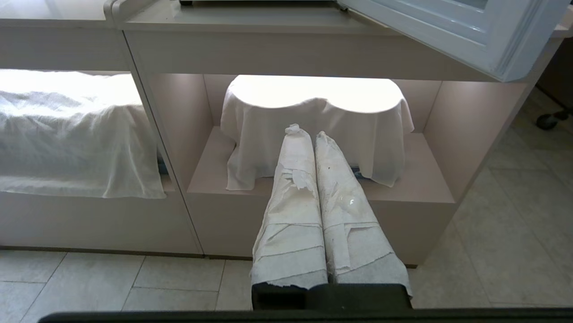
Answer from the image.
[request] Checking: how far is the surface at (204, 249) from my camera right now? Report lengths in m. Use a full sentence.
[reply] The surface at (204, 249) has a depth from the camera of 1.113 metres.
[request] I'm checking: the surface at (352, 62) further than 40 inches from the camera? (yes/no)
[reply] no
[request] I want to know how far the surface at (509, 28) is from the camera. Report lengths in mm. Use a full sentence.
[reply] The surface at (509, 28) has a depth from the camera of 299 millimetres.
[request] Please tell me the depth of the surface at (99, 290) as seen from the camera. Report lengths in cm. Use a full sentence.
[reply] The distance from the camera to the surface at (99, 290) is 107.2 centimetres.
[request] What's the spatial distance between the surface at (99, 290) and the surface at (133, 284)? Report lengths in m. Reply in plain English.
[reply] Straight-line distance, the surface at (99, 290) to the surface at (133, 284): 0.120 metres.
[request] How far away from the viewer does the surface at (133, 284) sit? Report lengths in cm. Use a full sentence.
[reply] The estimated depth of the surface at (133, 284) from the camera is 109.1 centimetres.
